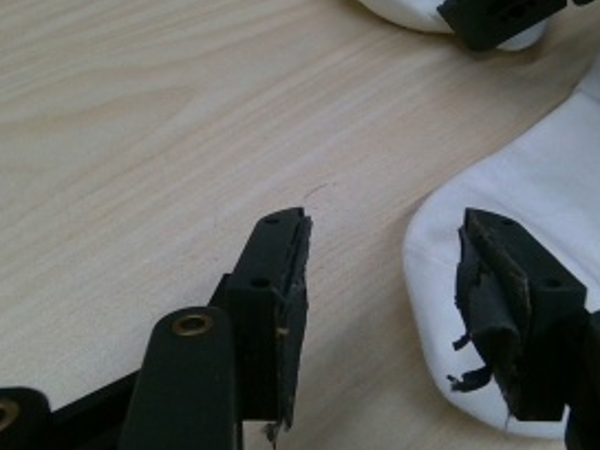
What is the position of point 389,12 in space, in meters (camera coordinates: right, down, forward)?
(0.036, -0.085, 0.189)

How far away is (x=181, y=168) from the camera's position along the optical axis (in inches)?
6.11

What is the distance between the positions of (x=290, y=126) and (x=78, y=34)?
89mm

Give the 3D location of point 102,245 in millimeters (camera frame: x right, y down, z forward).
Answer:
(-55, 6, 141)

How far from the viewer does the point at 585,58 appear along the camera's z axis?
19.3 cm

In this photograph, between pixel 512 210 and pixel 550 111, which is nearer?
pixel 512 210

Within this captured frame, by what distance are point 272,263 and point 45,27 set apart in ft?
0.528

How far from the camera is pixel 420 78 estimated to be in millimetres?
181

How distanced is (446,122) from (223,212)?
0.086 m

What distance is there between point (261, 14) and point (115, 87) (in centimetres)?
6.6

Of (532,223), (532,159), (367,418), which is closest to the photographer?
(367,418)

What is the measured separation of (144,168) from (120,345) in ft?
0.183

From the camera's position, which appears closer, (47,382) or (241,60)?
(47,382)

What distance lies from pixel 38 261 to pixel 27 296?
0.010 meters

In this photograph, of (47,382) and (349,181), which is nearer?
(47,382)

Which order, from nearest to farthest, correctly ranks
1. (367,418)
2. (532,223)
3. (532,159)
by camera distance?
(367,418)
(532,223)
(532,159)

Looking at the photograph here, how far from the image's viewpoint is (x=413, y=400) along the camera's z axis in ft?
0.396

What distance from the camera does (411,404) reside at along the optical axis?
12.0 centimetres

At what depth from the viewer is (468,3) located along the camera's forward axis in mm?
167

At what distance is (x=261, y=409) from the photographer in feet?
0.241

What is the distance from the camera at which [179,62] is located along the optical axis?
0.589 ft

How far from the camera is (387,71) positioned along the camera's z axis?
182 millimetres

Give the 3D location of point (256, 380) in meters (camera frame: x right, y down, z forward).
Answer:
(-0.006, 0.024, 0.073)
